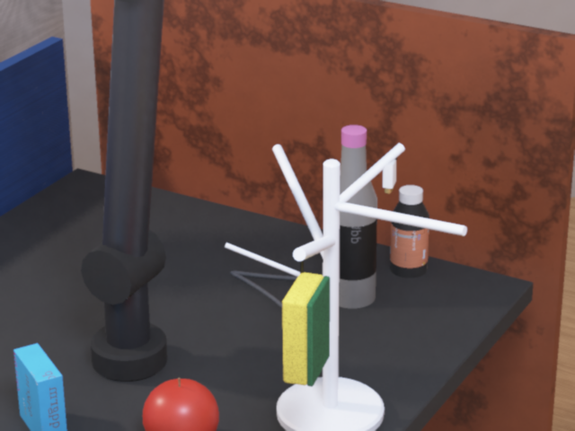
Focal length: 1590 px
Camera-to-spot at pixel (x=102, y=294) range? I need it in m. Round it. Format: JSON
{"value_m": 1.8}
How much is the distance from the bottle near (x=410, y=237) to the plug near (x=389, y=176)? I need it in m. Round it. Format: JSON
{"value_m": 0.4}
depth from camera for the box near (x=39, y=390)
I need it in m. Round it. Format: JSON
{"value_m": 1.7}
If I drew a straight line from the sponge near (x=305, y=329) to the spot at pixel (x=102, y=294), how long would it be? I need it in m. Round it. Format: JSON
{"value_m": 0.4}
